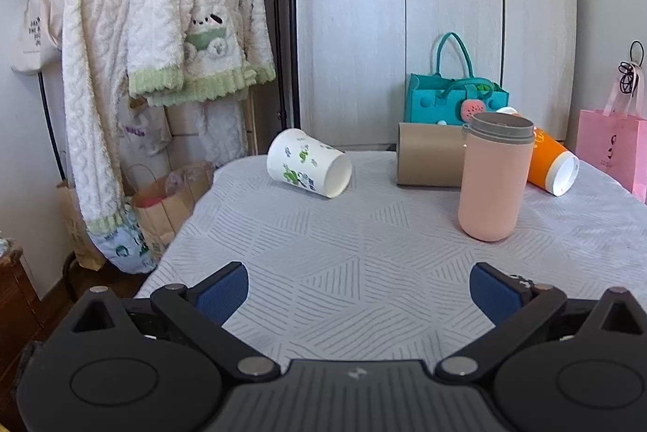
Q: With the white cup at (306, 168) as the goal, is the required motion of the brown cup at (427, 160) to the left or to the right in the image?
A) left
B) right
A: A) left
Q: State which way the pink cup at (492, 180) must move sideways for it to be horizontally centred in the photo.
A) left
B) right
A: A) left
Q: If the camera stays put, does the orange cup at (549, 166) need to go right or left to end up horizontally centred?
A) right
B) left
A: B) left
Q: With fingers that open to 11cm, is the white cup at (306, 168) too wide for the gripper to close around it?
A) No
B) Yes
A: A) No
